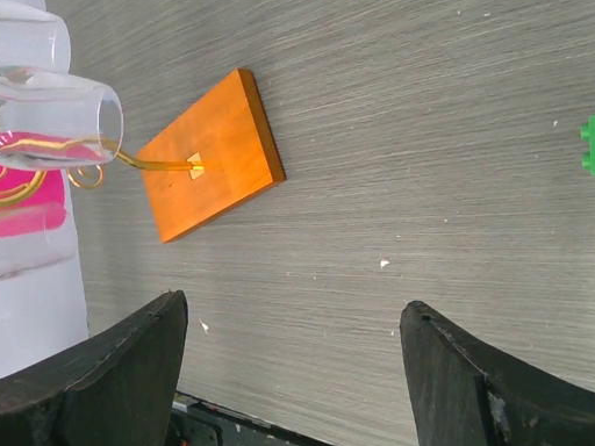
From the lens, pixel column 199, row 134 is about 0.549 m away.
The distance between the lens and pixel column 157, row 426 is 0.117 m.
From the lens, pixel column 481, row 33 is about 0.359 m away.
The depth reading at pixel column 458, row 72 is 0.373 m.
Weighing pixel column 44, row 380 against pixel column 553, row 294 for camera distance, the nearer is pixel column 44, row 380.
